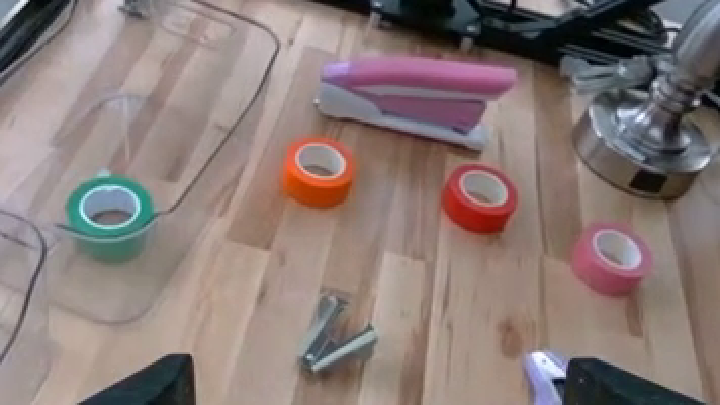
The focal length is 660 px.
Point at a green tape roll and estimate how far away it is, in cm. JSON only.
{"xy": [114, 197], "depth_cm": 48.2}
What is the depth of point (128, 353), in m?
0.442
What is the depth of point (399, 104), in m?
0.613
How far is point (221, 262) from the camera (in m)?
0.503
